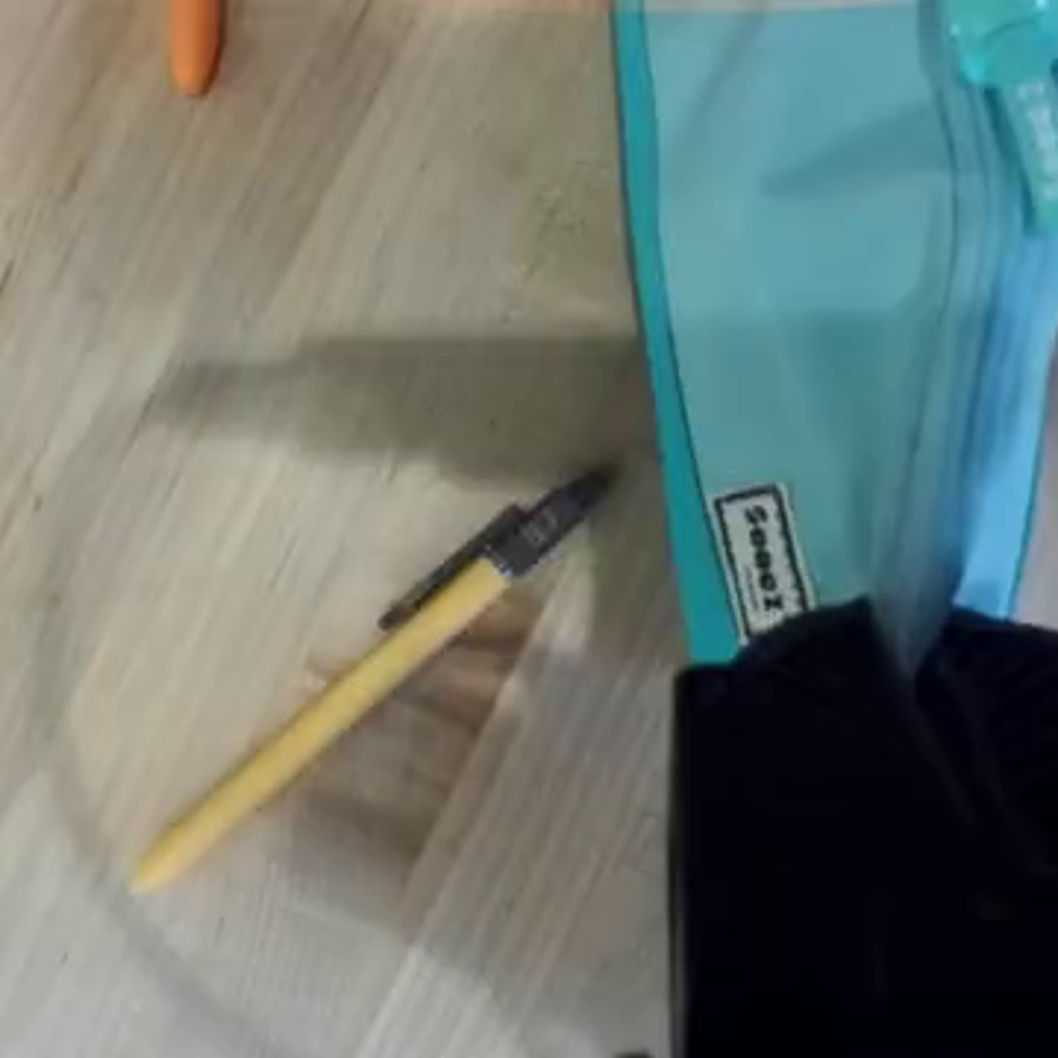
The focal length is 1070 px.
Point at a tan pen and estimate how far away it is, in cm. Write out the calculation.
Position in the image: (368, 677)
Edge pixels: (134, 876), (602, 465)
Span in the image = √((602 - 134)² + (876 - 465)²) = 623 px
True span ≈ 14.7 cm
Depth = focal length × true span / span in the image = 1070 × 14.7 / 623 = 25.2 cm
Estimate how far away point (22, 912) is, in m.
0.254
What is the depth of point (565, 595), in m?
0.265
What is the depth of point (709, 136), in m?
0.231
